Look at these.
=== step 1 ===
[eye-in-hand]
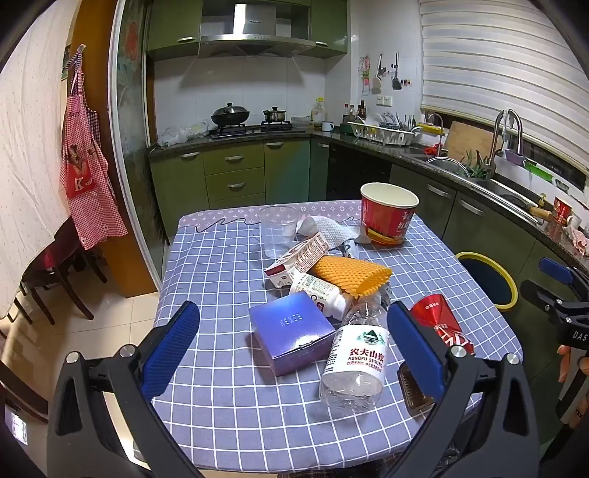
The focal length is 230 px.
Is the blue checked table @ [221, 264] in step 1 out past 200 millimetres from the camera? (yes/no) yes
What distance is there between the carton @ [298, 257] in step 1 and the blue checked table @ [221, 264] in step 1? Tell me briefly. I'd say 155 millimetres.
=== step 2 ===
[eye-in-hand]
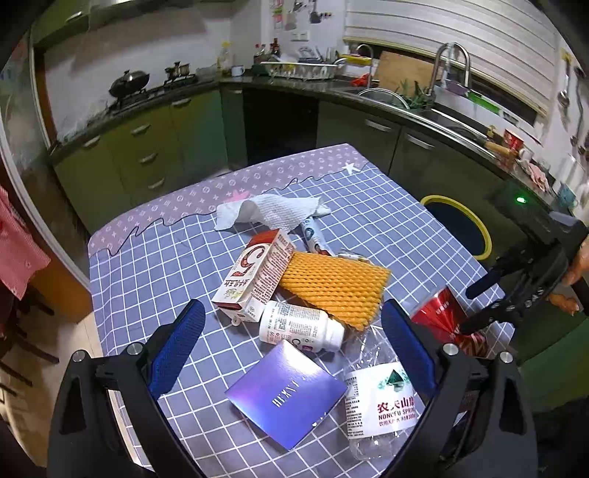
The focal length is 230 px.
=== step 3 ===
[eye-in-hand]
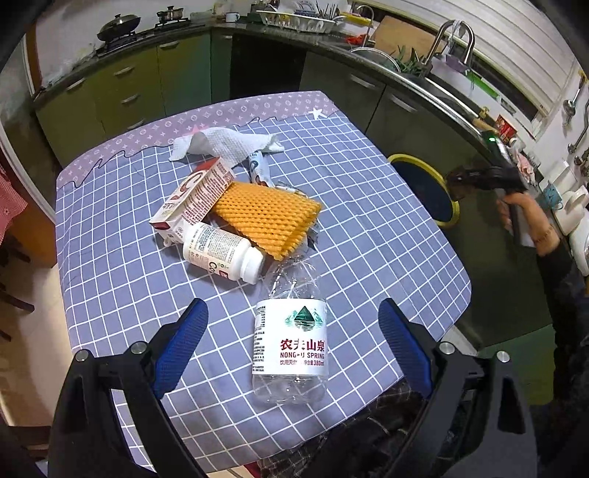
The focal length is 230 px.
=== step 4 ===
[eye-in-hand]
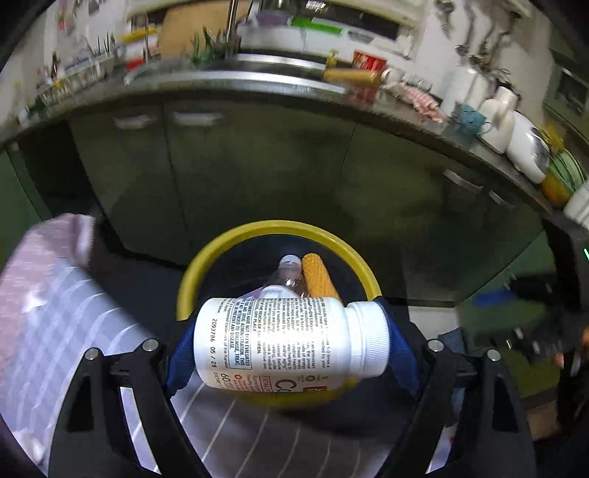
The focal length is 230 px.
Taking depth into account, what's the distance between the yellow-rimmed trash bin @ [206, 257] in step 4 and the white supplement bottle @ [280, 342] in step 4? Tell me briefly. Looks like 196 millimetres.
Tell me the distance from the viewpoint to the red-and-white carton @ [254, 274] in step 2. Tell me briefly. Approximately 232 millimetres.
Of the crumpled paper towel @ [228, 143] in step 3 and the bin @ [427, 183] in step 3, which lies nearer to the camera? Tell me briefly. The crumpled paper towel, by the look of it.
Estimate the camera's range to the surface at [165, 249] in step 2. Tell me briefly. About 319 millimetres from the camera.
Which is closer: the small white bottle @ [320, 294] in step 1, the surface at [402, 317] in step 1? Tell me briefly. It's the surface at [402, 317] in step 1.
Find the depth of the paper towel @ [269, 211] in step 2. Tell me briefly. Its depth is about 329 millimetres.
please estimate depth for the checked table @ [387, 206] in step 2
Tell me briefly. About 408 millimetres from the camera.
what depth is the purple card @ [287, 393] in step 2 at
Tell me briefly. The depth is 157 millimetres.
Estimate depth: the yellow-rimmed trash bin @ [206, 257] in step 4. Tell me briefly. Its depth is about 250 millimetres.
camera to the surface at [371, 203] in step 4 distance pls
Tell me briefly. Roughly 509 millimetres from the viewpoint.
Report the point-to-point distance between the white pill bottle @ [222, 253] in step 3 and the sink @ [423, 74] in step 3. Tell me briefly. I'd say 1221 millimetres.
